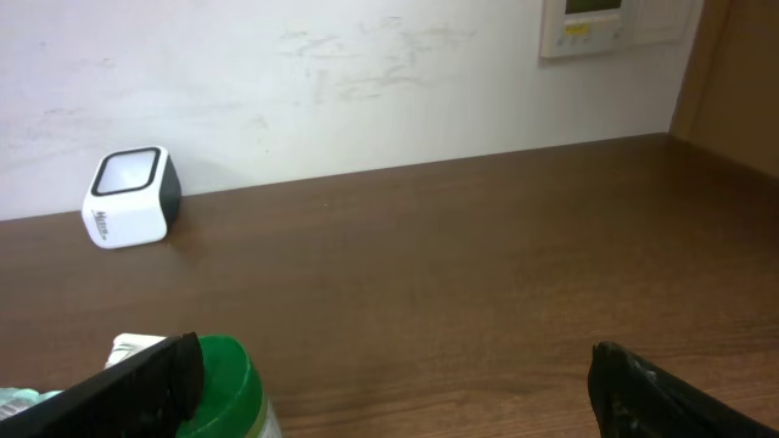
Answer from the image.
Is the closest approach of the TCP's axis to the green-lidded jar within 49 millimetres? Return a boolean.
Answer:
False
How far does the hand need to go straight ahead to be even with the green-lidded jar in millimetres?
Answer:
60
